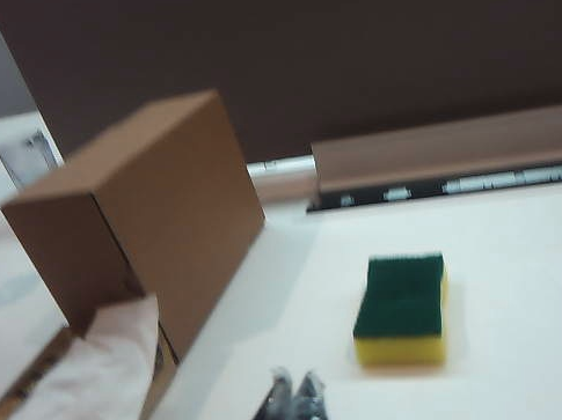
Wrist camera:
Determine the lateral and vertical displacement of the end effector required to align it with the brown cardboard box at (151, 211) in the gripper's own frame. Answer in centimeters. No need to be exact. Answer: left by 17; down by 18
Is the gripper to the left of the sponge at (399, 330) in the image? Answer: yes
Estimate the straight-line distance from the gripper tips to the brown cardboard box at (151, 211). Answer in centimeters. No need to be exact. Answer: 39
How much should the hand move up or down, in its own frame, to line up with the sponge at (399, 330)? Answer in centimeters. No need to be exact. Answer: down by 23
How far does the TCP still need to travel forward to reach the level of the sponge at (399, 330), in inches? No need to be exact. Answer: 9
